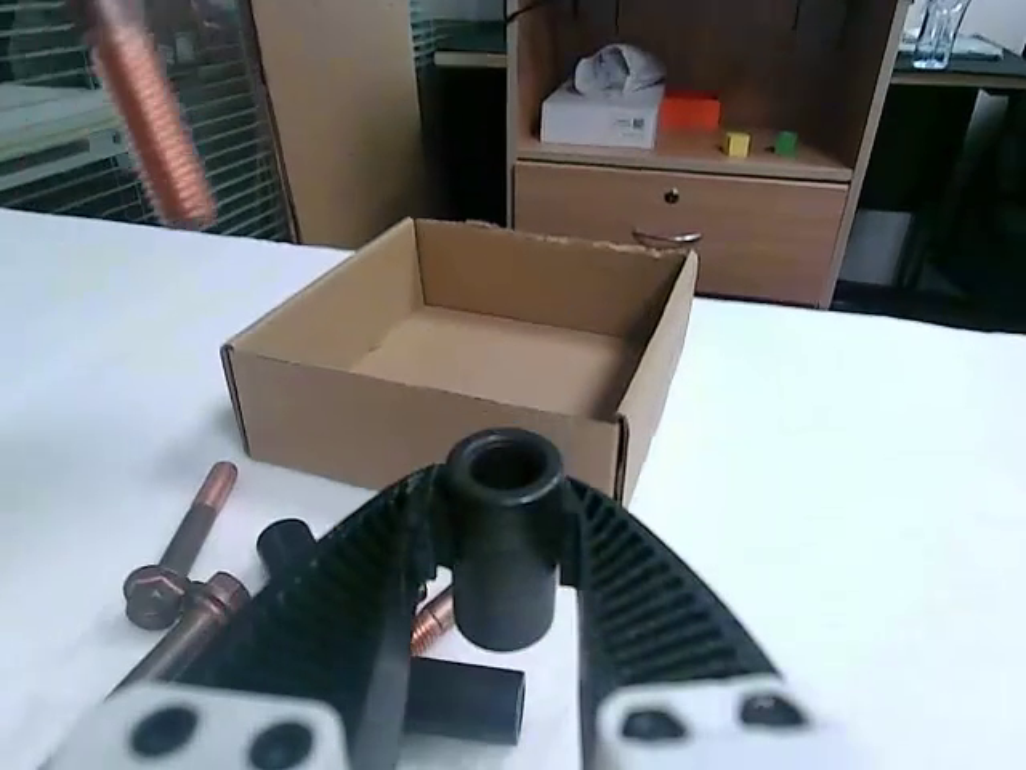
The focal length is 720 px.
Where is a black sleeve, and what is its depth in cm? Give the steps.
Location: (505, 562)
Edge pixels: (508, 430), (508, 652)
Size in pixels = 652 − 430 = 222 px
Physical size ≈ 4.1 cm
Depth = focal length × physical size / size in pixels = 720 × 4.1 / 222 = 13.3 cm
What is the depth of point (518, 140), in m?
1.202
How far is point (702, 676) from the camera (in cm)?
8.3
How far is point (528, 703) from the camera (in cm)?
20.2
